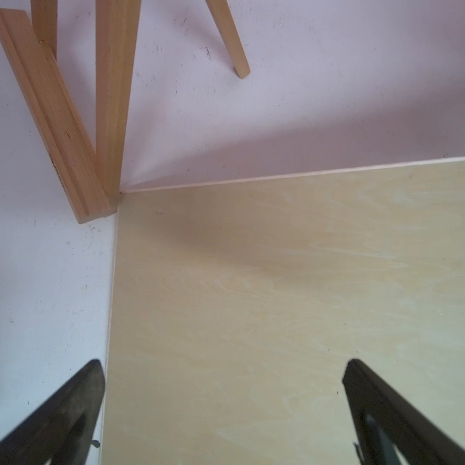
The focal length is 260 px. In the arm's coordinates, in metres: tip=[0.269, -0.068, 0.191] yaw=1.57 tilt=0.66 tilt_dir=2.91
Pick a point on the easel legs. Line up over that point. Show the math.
Easel legs: pixel (112, 100)
Spot straight below the gripper: (198, 319)
Offset right in the image ≈ -0.057 m
Offset up in the image ≈ 0.128 m
Image right, in the arm's axes = (cos(yaw), sin(yaw)) = (cos(1.57), sin(1.57)) = (0.001, 1.000)
Image up, in the arm's axes = (-sin(yaw), cos(yaw)) = (-1.000, 0.001)
Move = offset right * image right + offset up * image up = -0.057 * (0.001, 1.000) + 0.128 * (-1.000, 0.001) = (-0.128, -0.057) m
Target = tip + move = (0.269, -0.068) + (-0.128, -0.057) = (0.141, -0.125) m
Length of the move = sqrt((-0.128)^2 + (-0.057)^2) = 0.140 m
Lined up to begin with (within 0.02 m)? 0.140 >= 0.02, so no
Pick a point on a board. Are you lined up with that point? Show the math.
Board: pixel (333, 302)
Spot straight below the gripper: (198, 319)
Offset right in the image ≈ 0.089 m
Offset up in the image ≈ 0.016 m
Image right, in the arm's axes = (cos(yaw), sin(yaw)) = (cos(1.57), sin(1.57)) = (0.001, 1.000)
Image up, in the arm's axes = (-sin(yaw), cos(yaw)) = (-1.000, 0.001)
Move = offset right * image right + offset up * image up = 0.089 * (0.001, 1.000) + 0.016 * (-1.000, 0.001) = (-0.016, 0.089) m
Target = tip + move = (0.269, -0.068) + (-0.016, 0.089) = (0.253, 0.021) m
Length of the move = sqrt((-0.016)^2 + 0.089^2) = 0.090 m
Lined up (within 0.02 m)? 0.090 >= 0.02, so no
